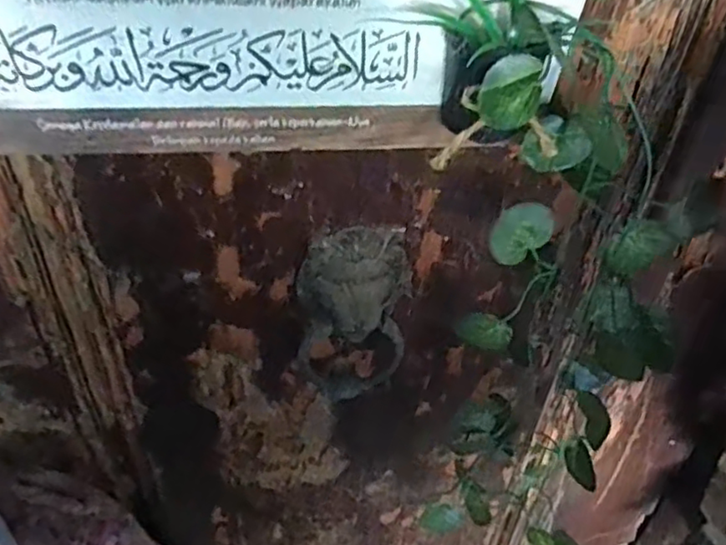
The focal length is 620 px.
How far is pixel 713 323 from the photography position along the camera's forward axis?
0.44 meters

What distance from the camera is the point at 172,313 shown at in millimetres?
359

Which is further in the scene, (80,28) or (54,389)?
(54,389)

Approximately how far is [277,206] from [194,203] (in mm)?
41

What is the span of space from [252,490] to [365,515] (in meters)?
0.11

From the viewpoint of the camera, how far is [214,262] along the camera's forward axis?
33.9cm

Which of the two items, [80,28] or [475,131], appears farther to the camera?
[475,131]

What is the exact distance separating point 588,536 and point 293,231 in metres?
0.50

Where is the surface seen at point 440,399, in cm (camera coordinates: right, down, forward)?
(5.6, 9.0, 45.1)

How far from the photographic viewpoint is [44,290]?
0.34 m

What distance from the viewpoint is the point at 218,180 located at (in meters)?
0.30

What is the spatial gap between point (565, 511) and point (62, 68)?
21.89 inches

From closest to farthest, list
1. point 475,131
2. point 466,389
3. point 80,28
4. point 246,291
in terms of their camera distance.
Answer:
point 80,28 → point 475,131 → point 246,291 → point 466,389

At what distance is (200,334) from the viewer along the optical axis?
37.3 cm

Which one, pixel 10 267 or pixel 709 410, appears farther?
pixel 709 410

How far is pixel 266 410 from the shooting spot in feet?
1.40

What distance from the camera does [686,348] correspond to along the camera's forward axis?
0.46m

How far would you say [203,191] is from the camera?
307mm

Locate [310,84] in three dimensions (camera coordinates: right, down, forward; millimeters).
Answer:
(-23, -82, 269)

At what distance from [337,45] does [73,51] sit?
10.4 cm

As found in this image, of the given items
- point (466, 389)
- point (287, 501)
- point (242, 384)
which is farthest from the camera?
point (287, 501)

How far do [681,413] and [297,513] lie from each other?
32.4cm

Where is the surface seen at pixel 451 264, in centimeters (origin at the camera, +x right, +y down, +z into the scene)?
(5.2, -0.5, 36.6)
